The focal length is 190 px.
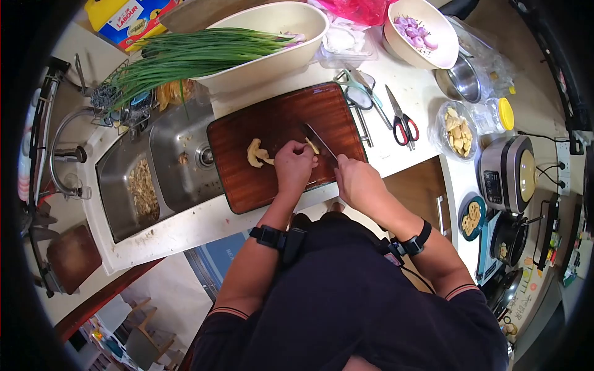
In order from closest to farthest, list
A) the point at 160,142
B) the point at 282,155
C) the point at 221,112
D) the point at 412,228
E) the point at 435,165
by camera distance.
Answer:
the point at 412,228, the point at 282,155, the point at 221,112, the point at 160,142, the point at 435,165

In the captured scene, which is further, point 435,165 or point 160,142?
point 435,165

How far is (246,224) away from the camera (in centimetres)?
48.2

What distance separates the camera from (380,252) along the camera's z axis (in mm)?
330

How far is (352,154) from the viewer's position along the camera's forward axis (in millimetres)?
464

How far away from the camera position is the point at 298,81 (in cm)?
45.9

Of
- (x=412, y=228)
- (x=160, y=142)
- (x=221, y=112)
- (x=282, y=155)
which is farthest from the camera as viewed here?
(x=160, y=142)

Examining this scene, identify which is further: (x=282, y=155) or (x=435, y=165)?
(x=435, y=165)

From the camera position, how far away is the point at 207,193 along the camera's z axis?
639 millimetres

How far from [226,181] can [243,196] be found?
5.9 cm

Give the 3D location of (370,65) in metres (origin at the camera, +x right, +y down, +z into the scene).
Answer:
(0.185, -0.369, 0.465)

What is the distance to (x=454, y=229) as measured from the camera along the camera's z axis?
553mm

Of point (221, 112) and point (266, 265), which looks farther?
point (221, 112)

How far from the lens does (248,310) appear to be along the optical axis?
0.807 feet

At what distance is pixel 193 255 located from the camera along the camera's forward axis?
4.210ft

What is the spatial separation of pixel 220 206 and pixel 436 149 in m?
0.653

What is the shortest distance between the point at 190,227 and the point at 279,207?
0.322 m

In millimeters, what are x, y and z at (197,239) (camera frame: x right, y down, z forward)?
(-325, 152, 482)

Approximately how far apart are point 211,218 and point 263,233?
0.233 metres

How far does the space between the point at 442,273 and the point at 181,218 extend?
0.660 meters

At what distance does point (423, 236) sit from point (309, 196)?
0.954 feet

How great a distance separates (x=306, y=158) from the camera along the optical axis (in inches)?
15.32

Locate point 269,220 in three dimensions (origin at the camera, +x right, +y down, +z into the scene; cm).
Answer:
(-7.4, 6.1, 35.0)
